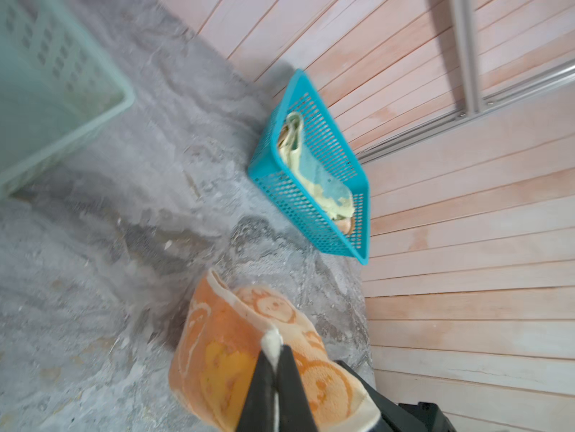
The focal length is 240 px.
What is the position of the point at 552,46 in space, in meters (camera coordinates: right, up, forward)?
(0.577, 0.346, 0.570)

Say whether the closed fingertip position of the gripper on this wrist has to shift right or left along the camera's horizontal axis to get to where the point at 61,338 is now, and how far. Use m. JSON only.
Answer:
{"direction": "left", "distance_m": 0.206}

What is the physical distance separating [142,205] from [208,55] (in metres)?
0.31

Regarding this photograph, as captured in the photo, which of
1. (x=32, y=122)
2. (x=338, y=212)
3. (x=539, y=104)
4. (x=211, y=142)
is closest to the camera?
(x=32, y=122)

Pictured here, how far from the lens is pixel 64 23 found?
20.6cm

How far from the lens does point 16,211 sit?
0.21 metres

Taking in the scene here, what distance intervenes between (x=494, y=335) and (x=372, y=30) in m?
0.72

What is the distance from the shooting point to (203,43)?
45.0 centimetres

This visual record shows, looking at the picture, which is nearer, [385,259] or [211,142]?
[211,142]

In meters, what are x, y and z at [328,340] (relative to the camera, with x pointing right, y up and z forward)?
(0.091, -0.262, 0.545)

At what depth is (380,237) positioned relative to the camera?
2.704 feet

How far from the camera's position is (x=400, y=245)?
782 mm

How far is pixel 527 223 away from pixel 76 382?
2.929 ft

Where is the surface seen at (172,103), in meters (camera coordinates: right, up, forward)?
(-0.178, 0.162, 0.368)

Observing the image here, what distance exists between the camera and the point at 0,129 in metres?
0.21

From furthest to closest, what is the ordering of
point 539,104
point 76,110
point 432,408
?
1. point 539,104
2. point 76,110
3. point 432,408

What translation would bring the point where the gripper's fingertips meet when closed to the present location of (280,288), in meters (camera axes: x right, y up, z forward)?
(-0.009, -0.078, 0.367)

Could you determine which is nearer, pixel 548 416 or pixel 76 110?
pixel 76 110

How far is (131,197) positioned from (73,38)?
0.15 m

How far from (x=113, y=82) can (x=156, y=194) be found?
5.07 inches

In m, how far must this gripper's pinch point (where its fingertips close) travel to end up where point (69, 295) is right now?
0.25

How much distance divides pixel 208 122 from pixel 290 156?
158mm

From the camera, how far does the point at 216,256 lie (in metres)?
0.37

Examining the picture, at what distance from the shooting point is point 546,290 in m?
0.58

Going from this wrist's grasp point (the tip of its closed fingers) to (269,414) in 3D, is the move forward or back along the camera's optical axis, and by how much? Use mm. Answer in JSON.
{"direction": "back", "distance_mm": 29}

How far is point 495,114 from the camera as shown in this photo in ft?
2.26

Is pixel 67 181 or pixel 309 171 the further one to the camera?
pixel 309 171
